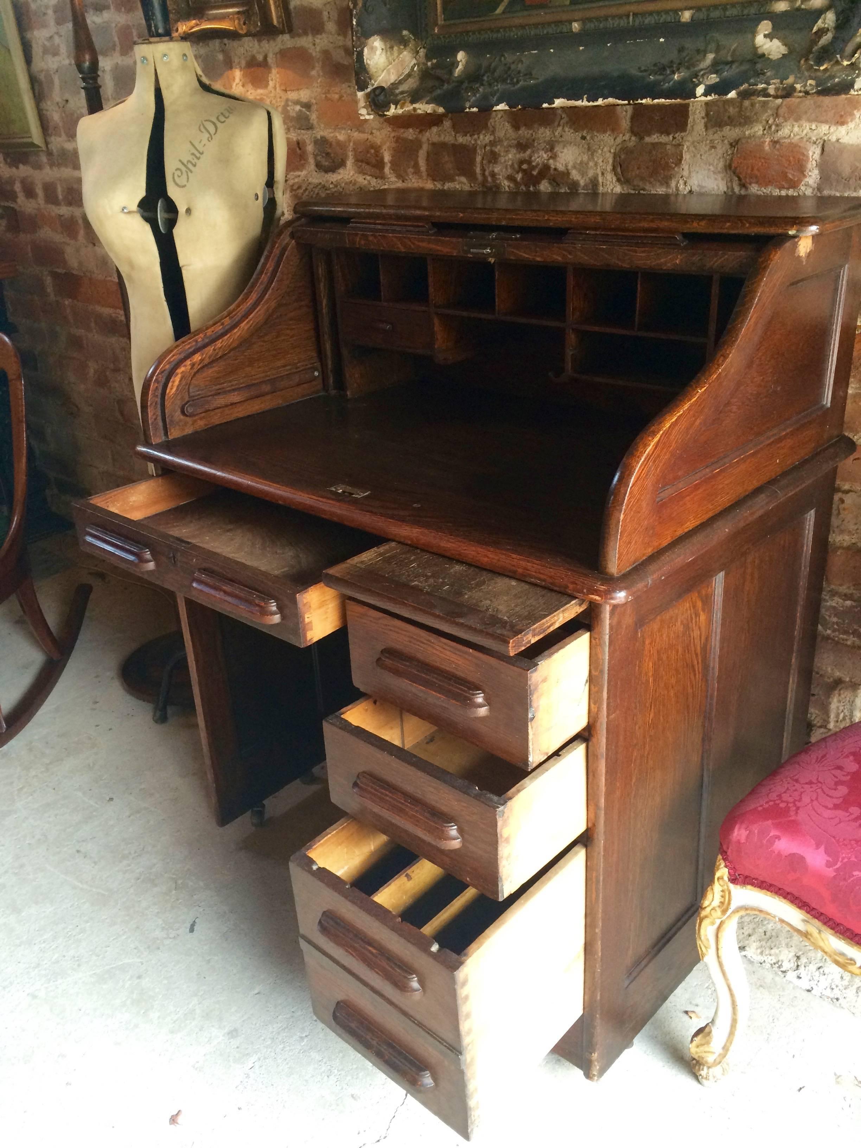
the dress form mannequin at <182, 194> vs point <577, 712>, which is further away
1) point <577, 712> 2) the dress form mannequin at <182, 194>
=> 2
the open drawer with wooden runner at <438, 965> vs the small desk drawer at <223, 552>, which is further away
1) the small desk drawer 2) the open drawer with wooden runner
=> 1
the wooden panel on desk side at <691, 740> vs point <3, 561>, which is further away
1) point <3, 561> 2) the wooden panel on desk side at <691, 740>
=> 1
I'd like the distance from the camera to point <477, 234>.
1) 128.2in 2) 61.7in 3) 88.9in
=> 3
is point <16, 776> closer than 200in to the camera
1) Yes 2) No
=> 1
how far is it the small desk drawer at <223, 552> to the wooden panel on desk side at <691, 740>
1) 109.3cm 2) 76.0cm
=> 2
